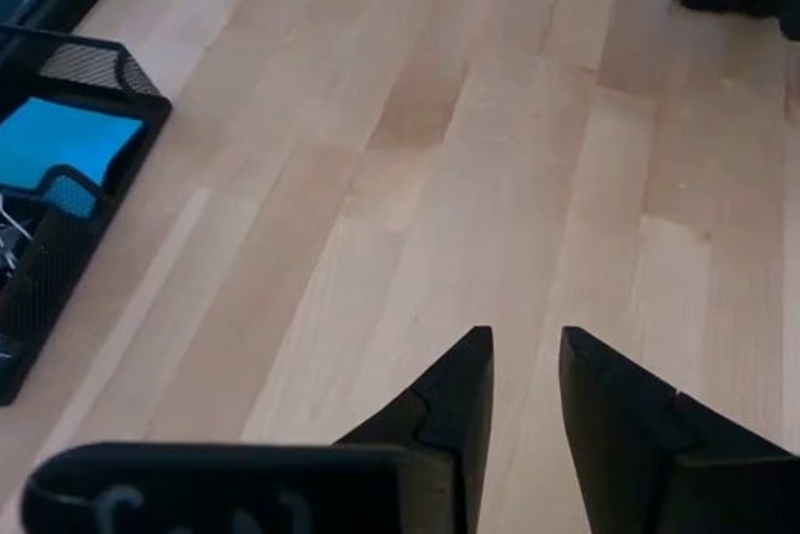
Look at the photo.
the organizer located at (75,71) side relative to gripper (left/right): left
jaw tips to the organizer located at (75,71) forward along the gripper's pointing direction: 0.24 metres
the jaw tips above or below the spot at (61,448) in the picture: above
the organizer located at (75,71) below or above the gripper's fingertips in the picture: above
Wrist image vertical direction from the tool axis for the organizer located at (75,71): up
